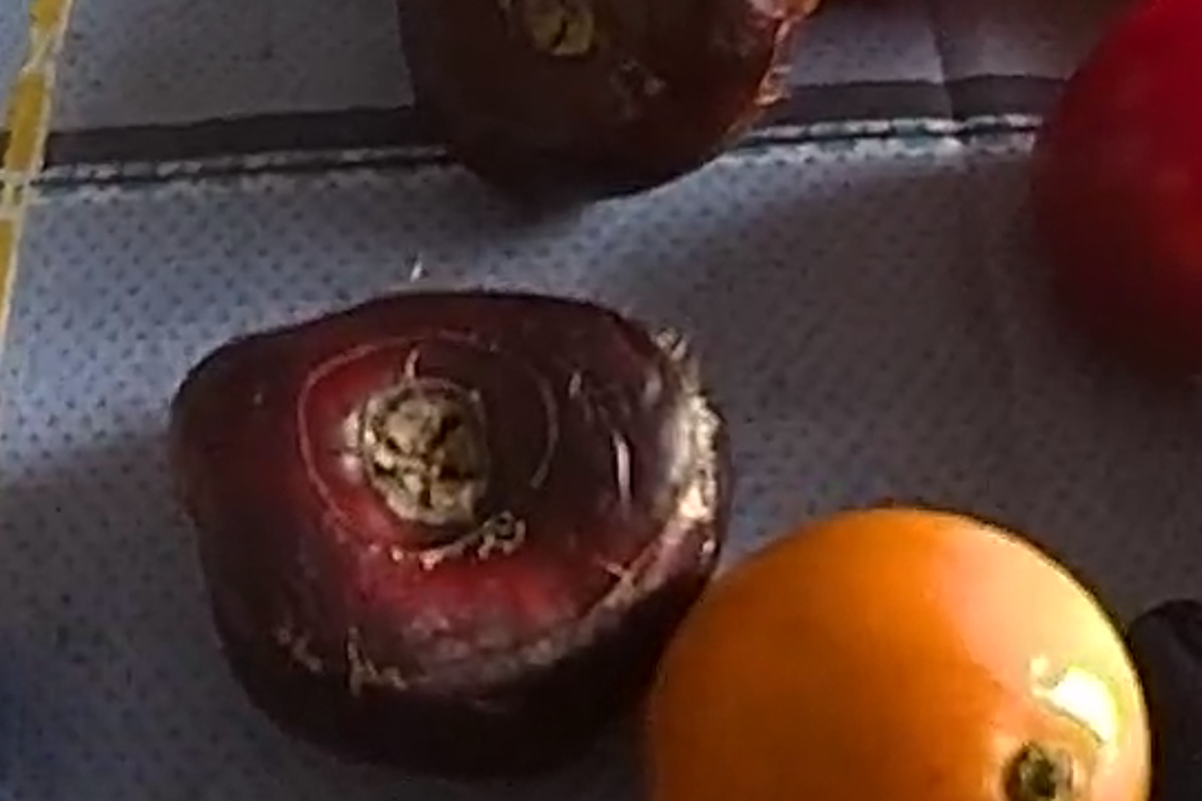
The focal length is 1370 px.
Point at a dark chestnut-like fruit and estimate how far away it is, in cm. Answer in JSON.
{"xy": [455, 504], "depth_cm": 10.2}
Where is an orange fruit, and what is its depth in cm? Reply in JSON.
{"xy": [899, 735], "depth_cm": 7.8}
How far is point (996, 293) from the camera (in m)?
0.134
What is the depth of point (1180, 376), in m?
0.121
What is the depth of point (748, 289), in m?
0.135
